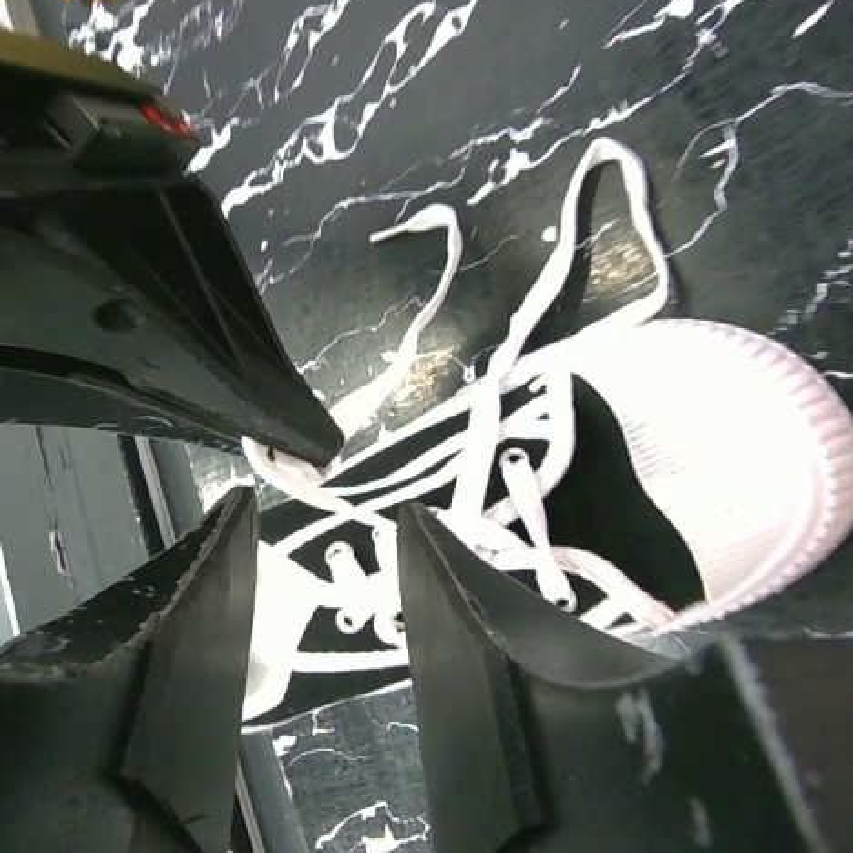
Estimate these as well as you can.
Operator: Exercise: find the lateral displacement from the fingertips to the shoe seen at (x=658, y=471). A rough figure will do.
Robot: It's 9 cm right.
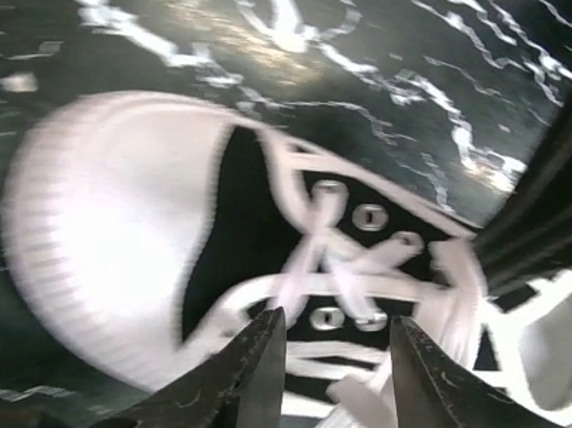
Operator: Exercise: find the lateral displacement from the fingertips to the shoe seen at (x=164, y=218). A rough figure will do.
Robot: It's 5 cm left.
